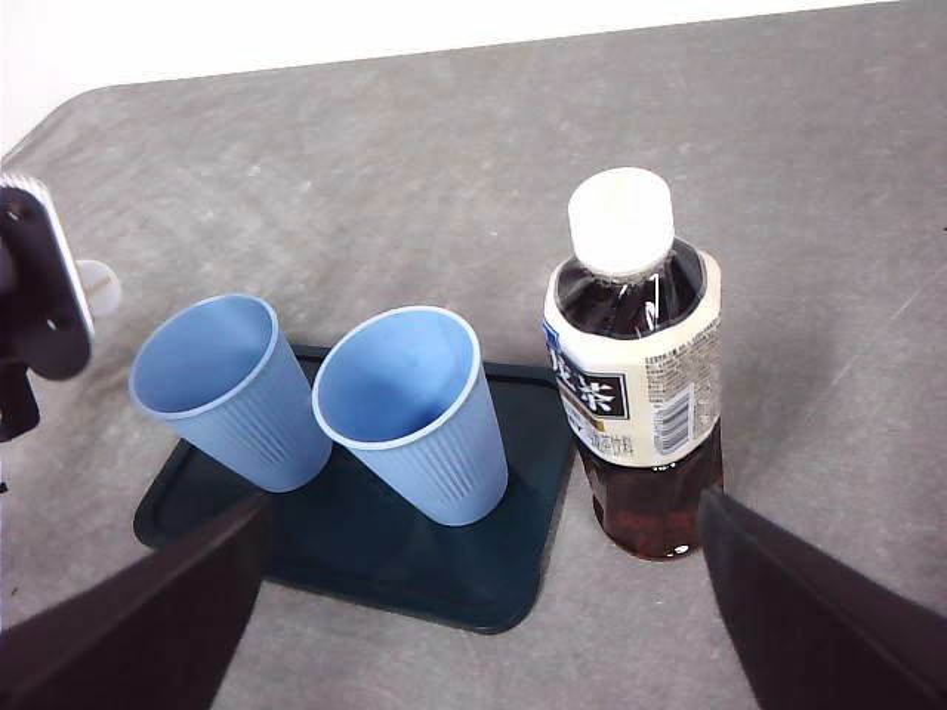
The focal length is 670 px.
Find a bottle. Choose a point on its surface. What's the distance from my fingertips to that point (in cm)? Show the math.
Where the fingertips would meet: pixel (490, 512), depth ≈ 12.3 cm
Bottle: pixel (632, 303), depth ≈ 21.0 cm
Forward = object depth - fingertip depth = 21.0 - 12.3 = 8.7 cm
Right of the fingertips ≈ 4.5 cm
Down from the fingertips ≈ -4.5 cm
Total distance = √(forward² + right² + down²) = √(8.7² + 4.5² + (-4.5)²) = 10.8 cm
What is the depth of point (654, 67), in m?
0.608
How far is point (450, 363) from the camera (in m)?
0.354
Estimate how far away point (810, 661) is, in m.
0.087
